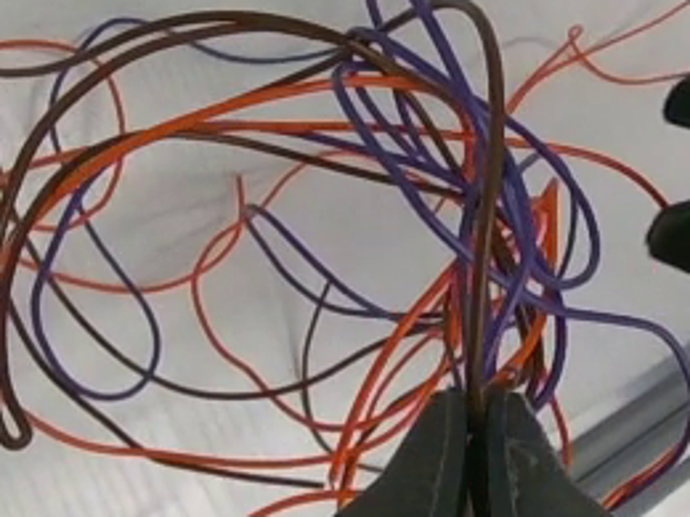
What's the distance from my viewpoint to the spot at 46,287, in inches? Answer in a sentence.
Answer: In this image, the depth of the spot at 46,287 is roughly 13.0 in.
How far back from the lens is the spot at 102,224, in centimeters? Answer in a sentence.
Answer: The distance from the camera to the spot at 102,224 is 33.7 cm.
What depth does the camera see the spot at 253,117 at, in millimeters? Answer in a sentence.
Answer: The spot at 253,117 is at a depth of 363 mm.
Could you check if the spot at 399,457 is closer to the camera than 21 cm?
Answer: yes
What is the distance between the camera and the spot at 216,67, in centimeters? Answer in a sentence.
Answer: From the lens, the spot at 216,67 is about 35.7 cm away.
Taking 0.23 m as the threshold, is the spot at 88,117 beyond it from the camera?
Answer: yes
